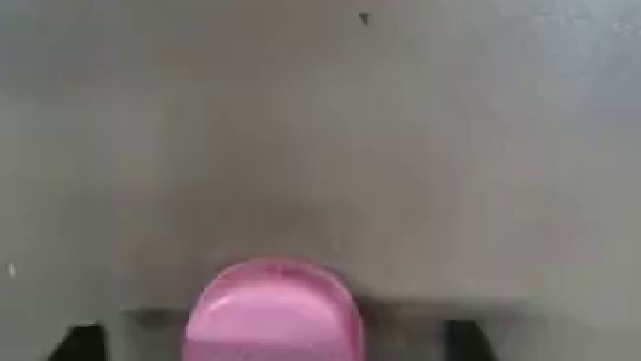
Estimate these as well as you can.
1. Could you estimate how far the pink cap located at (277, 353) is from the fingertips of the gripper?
I estimate 1.2 cm.
